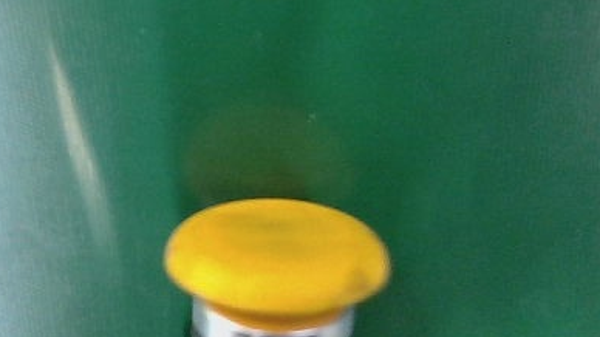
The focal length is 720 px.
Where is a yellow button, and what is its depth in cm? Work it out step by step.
Pixel: (279, 263)
Opposite edges: (166, 265), (388, 265)
Size in pixels = 388 - 166 = 222 px
Real size ≈ 4.0 cm
Distance = focal length × real size / size in pixels = 720 × 4.0 / 222 = 13.0 cm
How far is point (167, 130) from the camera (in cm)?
14.2
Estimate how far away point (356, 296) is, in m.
0.122
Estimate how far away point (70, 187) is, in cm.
14.6
